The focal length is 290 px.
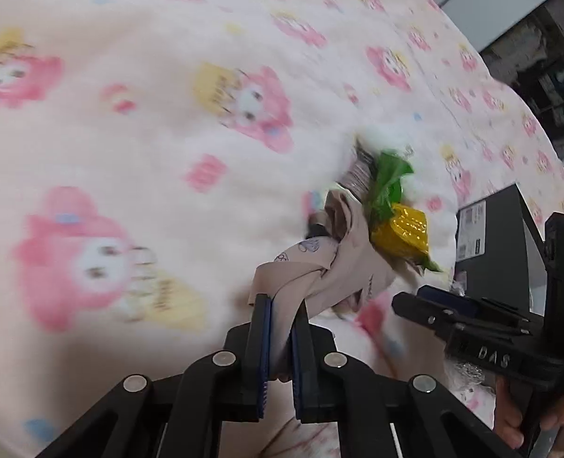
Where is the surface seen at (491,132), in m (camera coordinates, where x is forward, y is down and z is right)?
(0.601, -0.262, 0.570)

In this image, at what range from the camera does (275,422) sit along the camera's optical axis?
148 mm

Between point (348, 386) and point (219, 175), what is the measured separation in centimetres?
15.7

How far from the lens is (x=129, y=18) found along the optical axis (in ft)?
0.543

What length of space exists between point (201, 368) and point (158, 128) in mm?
157

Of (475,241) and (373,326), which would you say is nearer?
(373,326)

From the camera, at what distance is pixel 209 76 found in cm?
19.8

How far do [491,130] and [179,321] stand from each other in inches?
33.03

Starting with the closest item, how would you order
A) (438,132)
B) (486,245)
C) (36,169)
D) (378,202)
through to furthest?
1. (36,169)
2. (378,202)
3. (486,245)
4. (438,132)

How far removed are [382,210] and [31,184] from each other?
0.841 feet

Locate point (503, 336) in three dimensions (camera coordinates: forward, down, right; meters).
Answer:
(0.128, 0.065, 0.135)

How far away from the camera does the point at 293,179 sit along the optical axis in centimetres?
22.2

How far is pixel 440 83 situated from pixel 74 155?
72.7 centimetres

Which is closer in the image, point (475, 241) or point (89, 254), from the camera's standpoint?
point (89, 254)

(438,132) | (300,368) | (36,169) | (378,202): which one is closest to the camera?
(300,368)

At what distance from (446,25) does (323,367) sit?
3.032ft

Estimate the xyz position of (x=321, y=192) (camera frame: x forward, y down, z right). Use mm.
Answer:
(234, -30, 32)

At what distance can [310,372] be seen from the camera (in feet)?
0.248

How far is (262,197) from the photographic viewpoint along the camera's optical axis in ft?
0.663

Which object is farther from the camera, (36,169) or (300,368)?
(36,169)

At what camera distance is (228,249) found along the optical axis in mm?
176

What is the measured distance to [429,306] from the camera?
175 millimetres

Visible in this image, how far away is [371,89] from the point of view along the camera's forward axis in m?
0.327
